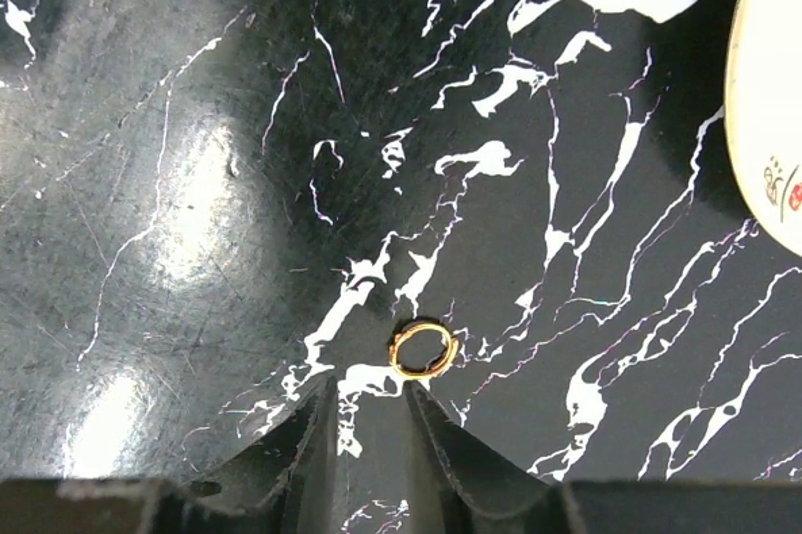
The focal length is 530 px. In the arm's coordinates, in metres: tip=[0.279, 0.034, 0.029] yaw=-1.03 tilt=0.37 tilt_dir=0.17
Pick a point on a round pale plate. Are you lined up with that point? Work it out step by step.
Round pale plate: pixel (764, 58)
Spot straight below the gripper: (359, 345)
Offset right in the image ≈ 0.098 m
Offset up in the image ≈ 0.082 m
Image right, in the arm's axes = (cos(yaw), sin(yaw)) = (cos(-1.03), sin(-1.03)) = (0.515, -0.857)
Image up, in the arm's axes = (-sin(yaw), cos(yaw)) = (0.857, 0.515)
Move = offset right × image right + offset up × image up = 0.098 × (0.515, -0.857) + 0.082 × (0.857, 0.515) = (0.121, -0.042) m
Target = tip + move = (0.279, 0.034) + (0.121, -0.042) = (0.400, -0.008) m
Length of the move = √(0.121² + (-0.042)²) = 0.128 m
Lined up (within 0.02 m)? 0.128 ≥ 0.02, so no
